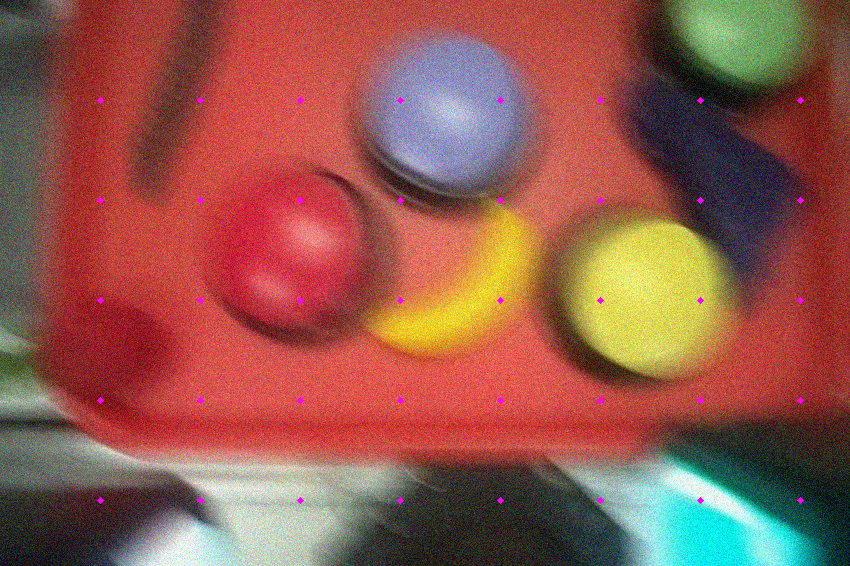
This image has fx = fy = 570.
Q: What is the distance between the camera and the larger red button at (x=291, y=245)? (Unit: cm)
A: around 24.8cm
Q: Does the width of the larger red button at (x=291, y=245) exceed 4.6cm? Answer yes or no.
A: yes
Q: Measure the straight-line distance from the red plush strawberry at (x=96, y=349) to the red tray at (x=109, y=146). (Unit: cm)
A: around 11.0cm
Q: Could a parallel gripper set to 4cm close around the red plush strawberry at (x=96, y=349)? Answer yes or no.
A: no
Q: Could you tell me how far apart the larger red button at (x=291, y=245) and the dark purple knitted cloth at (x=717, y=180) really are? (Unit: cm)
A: around 20.5cm
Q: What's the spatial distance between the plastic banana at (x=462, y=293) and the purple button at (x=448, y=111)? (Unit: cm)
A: around 8.2cm
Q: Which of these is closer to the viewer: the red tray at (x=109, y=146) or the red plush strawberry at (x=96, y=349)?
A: the red plush strawberry
